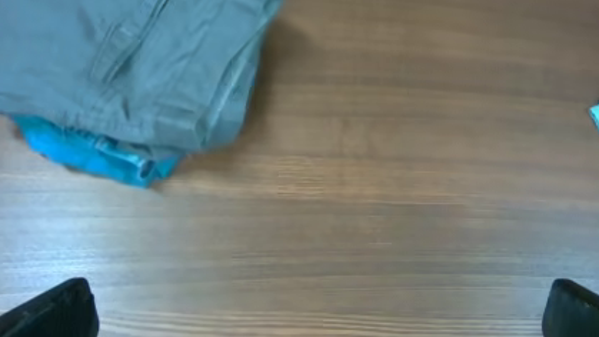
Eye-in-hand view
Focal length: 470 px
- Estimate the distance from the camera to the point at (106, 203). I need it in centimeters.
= 49.1
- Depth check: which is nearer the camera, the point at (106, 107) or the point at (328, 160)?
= point at (106, 107)
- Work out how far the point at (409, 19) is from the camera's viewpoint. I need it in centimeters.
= 61.2
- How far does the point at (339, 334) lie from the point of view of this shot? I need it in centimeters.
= 47.8
